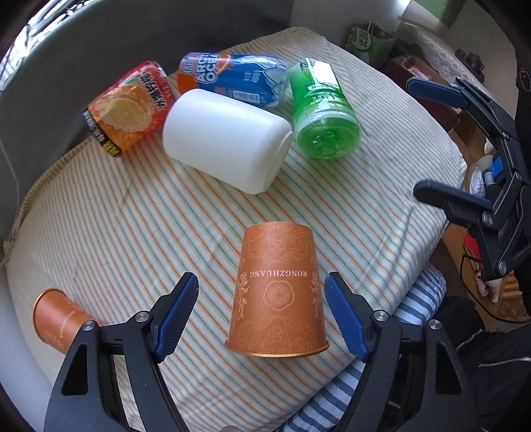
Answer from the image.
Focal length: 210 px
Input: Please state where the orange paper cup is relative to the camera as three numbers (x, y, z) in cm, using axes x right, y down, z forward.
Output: 1.0, 4.1, 11.2
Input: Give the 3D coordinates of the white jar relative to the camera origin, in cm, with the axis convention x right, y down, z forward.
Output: -2.6, -5.9, 14.0
